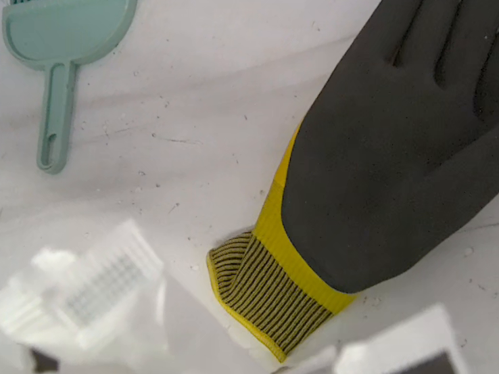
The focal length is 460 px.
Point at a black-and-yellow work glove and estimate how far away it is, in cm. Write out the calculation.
Location: (412, 140)
Endpoints: (317, 96), (481, 208)
Span in the image = sqrt((481 - 317)^2 + (208 - 96)^2) = 199 px
Physical span: about 10.6 cm
Depth = focal length * physical span / span in the image = 460 * 10.6 / 199 = 24.5 cm
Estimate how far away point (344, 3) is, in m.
0.29
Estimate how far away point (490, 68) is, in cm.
24.2
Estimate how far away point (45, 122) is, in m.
0.34
